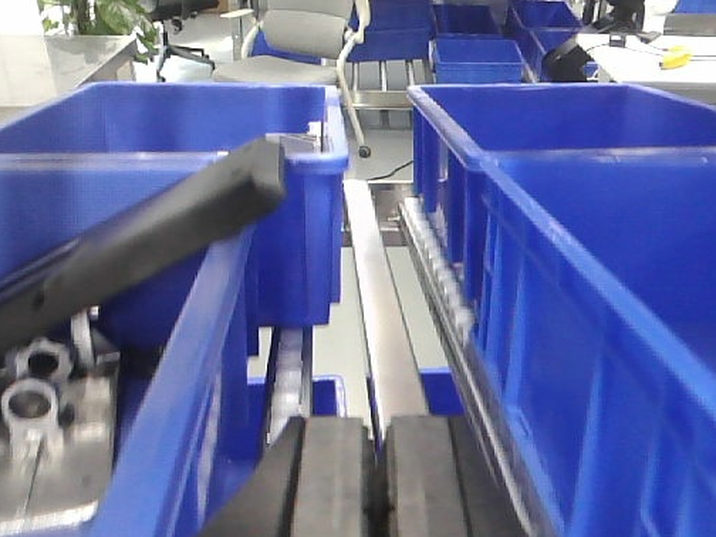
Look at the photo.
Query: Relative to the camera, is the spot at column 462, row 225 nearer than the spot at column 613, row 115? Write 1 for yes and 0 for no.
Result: 1
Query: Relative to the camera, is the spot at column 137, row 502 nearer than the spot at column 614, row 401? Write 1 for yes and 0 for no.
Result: 1
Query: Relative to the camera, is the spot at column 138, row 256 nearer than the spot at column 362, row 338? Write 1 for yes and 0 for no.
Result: 1
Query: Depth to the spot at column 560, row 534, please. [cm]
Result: Close to 38.7cm.
